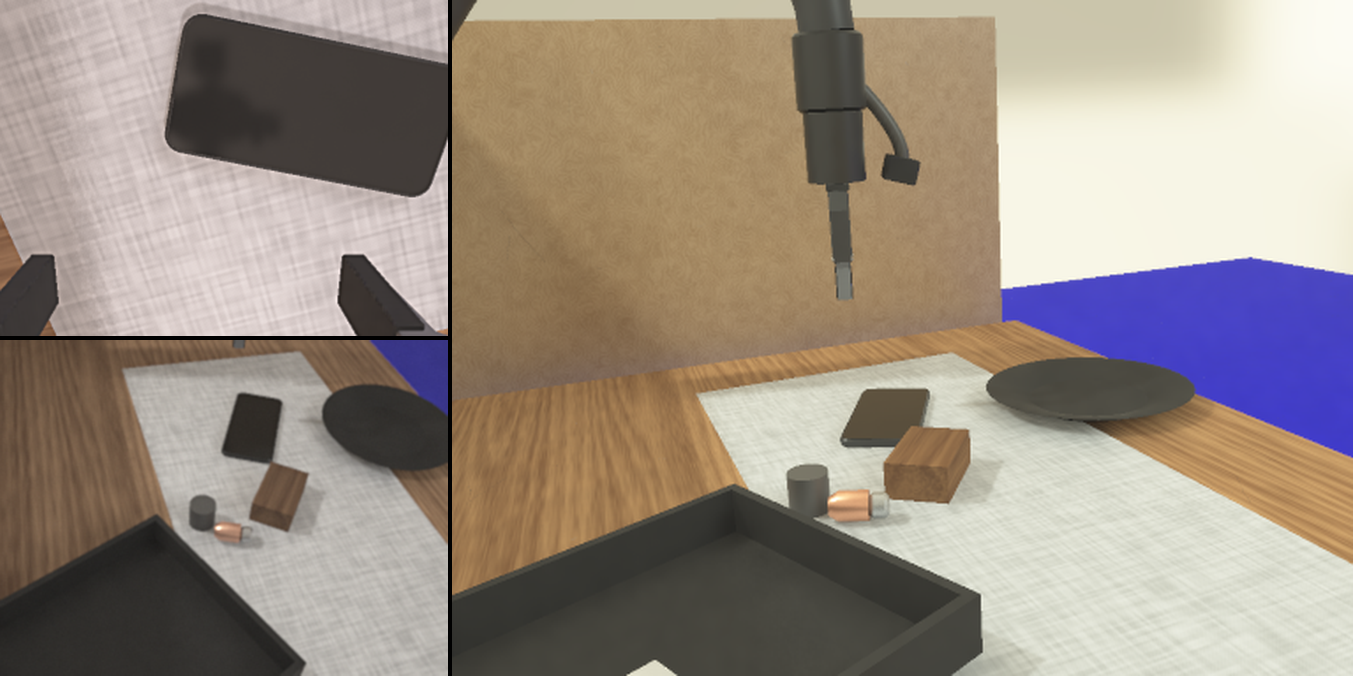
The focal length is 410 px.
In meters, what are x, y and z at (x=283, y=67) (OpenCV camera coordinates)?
(0.029, -0.050, 0.204)

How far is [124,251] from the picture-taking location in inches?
9.24

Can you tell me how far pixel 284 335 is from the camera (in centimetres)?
25.3

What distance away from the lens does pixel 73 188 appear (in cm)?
22.4

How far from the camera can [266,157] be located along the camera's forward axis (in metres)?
0.21

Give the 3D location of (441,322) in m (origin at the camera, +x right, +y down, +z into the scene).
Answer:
(0.132, 0.094, 0.254)

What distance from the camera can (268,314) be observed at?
0.816ft

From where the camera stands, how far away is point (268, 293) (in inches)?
9.64

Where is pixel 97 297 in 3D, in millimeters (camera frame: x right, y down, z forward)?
(-77, 79, 242)

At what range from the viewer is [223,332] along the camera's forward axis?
0.823 ft

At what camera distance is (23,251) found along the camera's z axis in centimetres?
23.3

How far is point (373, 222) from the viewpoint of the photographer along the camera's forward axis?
0.24 meters
